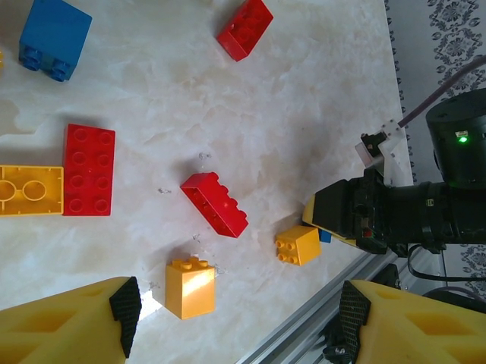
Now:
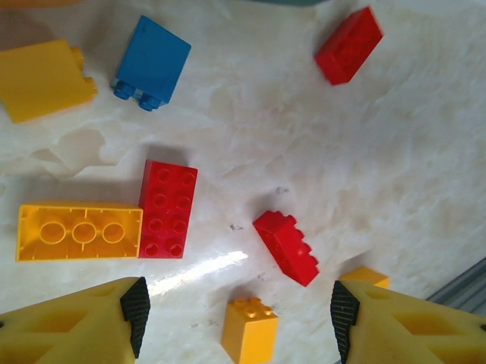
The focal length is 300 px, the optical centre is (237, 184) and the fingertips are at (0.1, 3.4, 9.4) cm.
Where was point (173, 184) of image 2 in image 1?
[91, 143]
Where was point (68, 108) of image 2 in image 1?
out of view
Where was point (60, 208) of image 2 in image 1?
out of view
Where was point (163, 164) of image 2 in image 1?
[79, 125]
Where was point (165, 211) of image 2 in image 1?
[87, 170]
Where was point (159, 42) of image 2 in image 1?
[59, 11]
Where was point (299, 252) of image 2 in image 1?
[225, 205]
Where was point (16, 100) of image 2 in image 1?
out of view
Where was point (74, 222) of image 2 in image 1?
out of view
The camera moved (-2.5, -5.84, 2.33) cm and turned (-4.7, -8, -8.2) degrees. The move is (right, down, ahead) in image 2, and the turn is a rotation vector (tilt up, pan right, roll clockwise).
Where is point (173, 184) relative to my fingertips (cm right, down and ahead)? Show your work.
Same point in image 1: (91, 143)
Lens distortion: small
Corrected for the turn = (91, 143) rotated by (4.7, 8, 8.2) degrees = (146, 104)
Parallax in y = 104 - 184 = -80 px
Pixels from centre = 104 - 184 = -80 px
Depth = (focal length · move down - pixels from centre · move ahead) / parallax = (300 · (-5.84) - (-80) · 2.33) / (-80) = (-1752 - (-186.4)) / (-80) = -1565.6 / (-80) = 19.6 cm
Right of the camera = (x - centre x) · depth / focal length = (173 - 237) · 19.6 / 300 = -4.2 cm
Down from the camera = (y - centre y) · depth / focal length = (184 - 184) · 19.6 / 300 = 0.0 cm
Offset = (right, down, depth) - fingertips = (-4.2, 0.0, 19.6) - (0.1, 3.4, 9.4) = (-4.3, -3.4, 10.2) cm
If I closed now, would that point be between the fingertips? no
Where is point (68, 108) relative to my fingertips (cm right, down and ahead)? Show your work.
Same point in image 1: out of view, so can't triangulate
Estimated depth ≈ 15.3 cm
Right of the camera = (x - centre x) · depth / focal length = (68 - 237) · 15.3 / 300 = -8.6 cm
Down from the camera = (y - centre y) · depth / focal length = (108 - 184) · 15.3 / 300 = -3.9 cm
Offset = (right, down, depth) - fingertips = (-8.6, -3.9, 15.3) - (0.1, 3.4, 9.4) = (-8.7, -7.3, 5.9) cm
If I closed now, would that point be between the fingertips? no
